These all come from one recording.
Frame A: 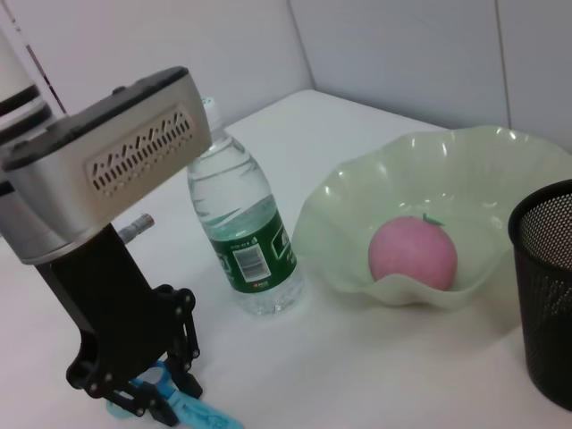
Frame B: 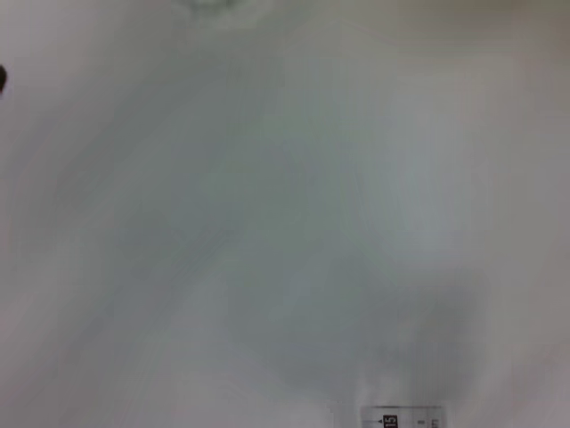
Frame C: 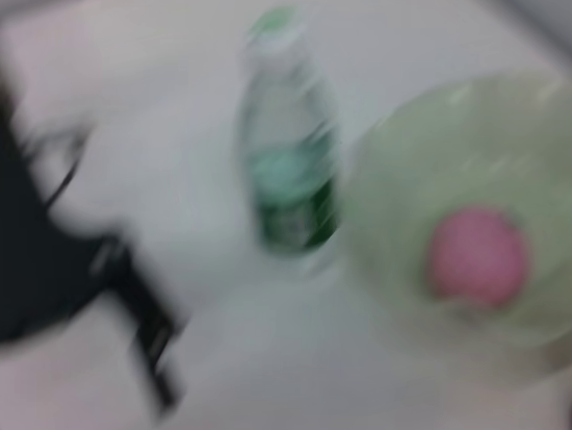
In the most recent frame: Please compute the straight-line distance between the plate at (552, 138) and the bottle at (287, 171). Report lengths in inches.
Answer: 8.5 inches
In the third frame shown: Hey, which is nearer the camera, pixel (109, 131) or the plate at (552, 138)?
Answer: It looks like the plate at (552, 138) is nearer.
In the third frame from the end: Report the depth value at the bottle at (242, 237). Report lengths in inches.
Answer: About 15.8 inches from the camera.
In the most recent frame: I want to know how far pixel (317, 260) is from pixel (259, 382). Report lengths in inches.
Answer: Around 3.9 inches, point to point.
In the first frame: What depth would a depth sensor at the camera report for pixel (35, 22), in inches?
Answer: Roughly 28.3 inches.
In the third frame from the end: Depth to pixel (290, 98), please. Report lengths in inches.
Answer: 34.9 inches from the camera.
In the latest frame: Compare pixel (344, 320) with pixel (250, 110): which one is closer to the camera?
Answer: Pixel (250, 110) is in front.
